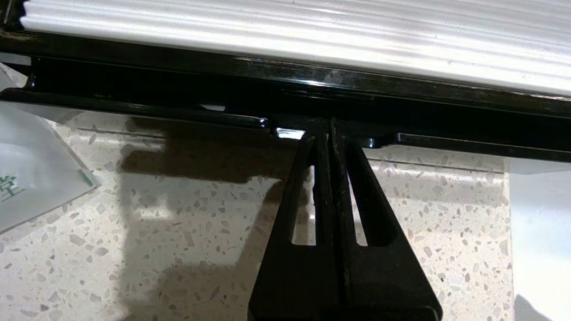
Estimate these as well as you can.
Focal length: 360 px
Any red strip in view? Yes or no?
No.
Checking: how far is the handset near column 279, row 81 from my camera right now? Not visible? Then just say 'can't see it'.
can't see it
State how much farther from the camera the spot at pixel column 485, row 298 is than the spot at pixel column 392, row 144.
1.8 inches.
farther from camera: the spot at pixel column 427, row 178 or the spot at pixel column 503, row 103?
The spot at pixel column 427, row 178.
